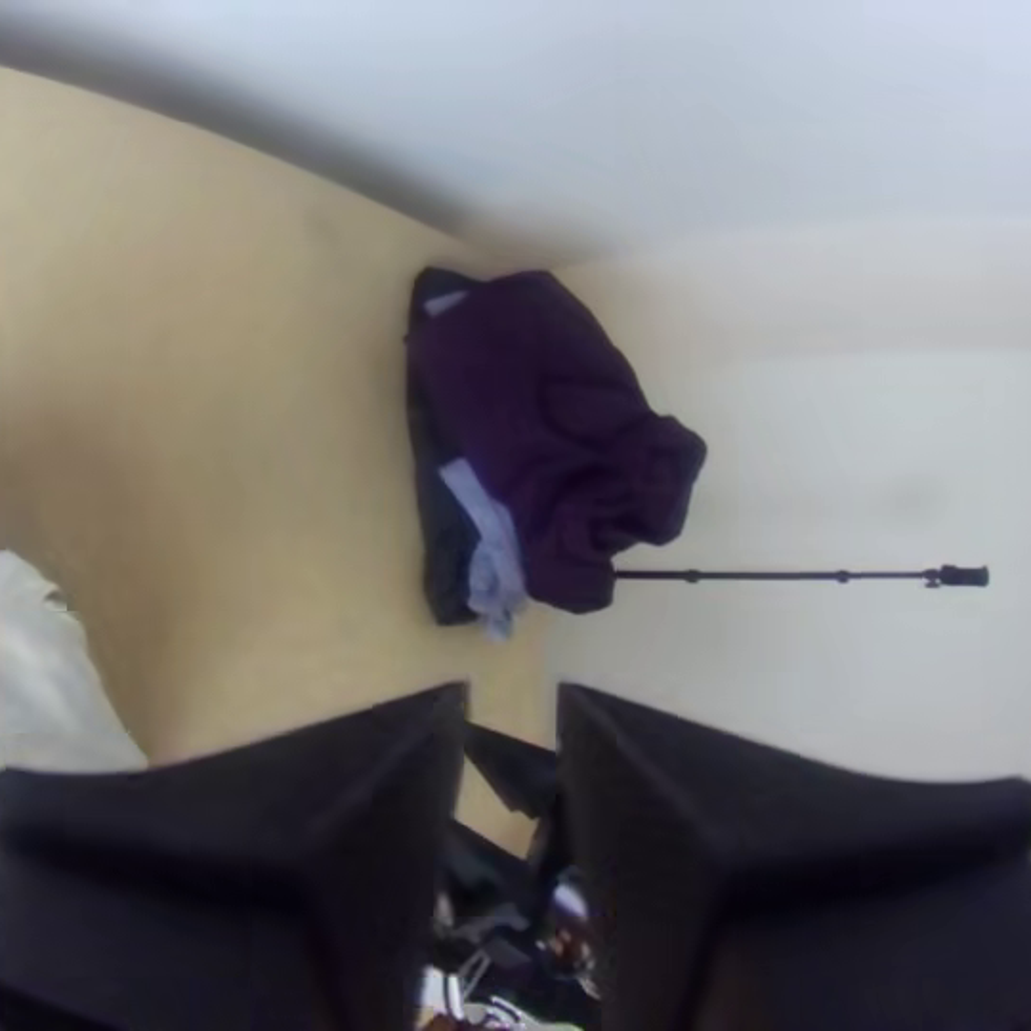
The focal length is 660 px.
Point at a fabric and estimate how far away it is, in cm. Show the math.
Pixel: (585, 459)
Edge pixels: (441, 317), (637, 541)
Size in the image = √((637 − 441)² + (541 − 317)²) = 298 px
Actual size ≈ 24.8 cm
Distance from the camera = focal length × actual size / size in the image = 660 × 24.8 / 298 = 54.9 cm
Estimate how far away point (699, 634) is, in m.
1.63
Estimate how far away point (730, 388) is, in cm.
168.0
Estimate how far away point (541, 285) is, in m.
0.55
